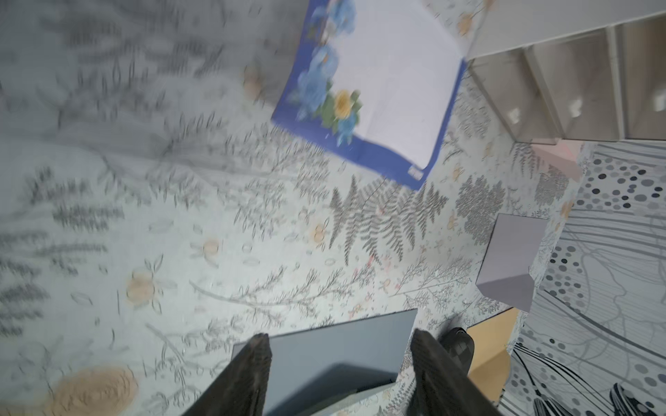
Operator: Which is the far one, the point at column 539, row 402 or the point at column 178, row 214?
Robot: The point at column 539, row 402
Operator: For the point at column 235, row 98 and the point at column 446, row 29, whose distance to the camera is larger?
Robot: The point at column 446, row 29
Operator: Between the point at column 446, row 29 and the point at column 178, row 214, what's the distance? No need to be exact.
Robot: Around 10 in
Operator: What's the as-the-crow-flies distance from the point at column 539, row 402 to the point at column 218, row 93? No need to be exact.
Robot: Around 35 in
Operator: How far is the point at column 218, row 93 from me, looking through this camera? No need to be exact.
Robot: Around 5 in
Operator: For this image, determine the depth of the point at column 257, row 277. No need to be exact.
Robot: Around 7 in
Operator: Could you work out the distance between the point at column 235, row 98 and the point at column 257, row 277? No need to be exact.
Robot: Around 5 in
